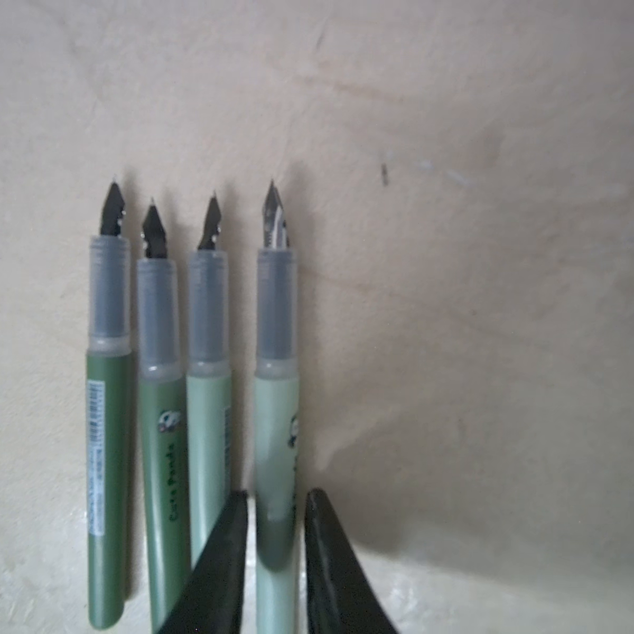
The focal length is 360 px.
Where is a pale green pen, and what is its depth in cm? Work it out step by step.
Pixel: (210, 377)
Edges: (186, 380), (231, 380)
Span in the image = 231 - 186 = 45 px
Actual span: about 1.2 cm
Distance = focal length * actual span / span in the image = 360 * 1.2 / 45 = 9.6 cm
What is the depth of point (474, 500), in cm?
9.2
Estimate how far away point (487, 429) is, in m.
0.090
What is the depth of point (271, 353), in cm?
9.1
